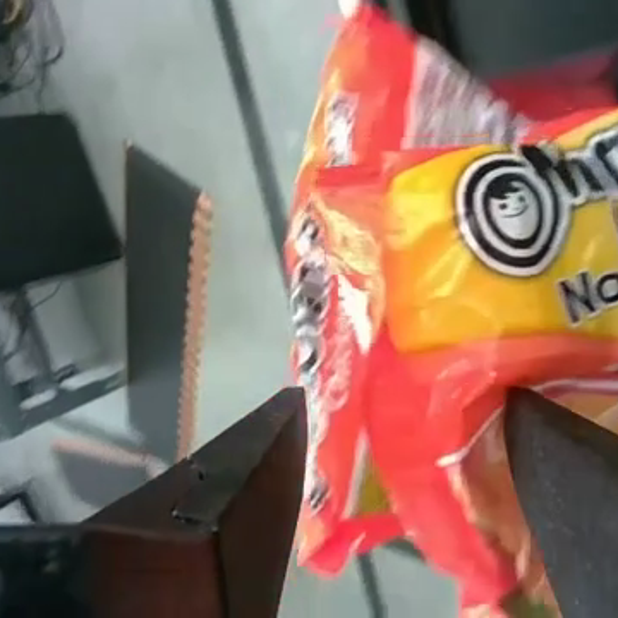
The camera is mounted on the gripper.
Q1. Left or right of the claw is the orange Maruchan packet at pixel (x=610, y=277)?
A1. Right

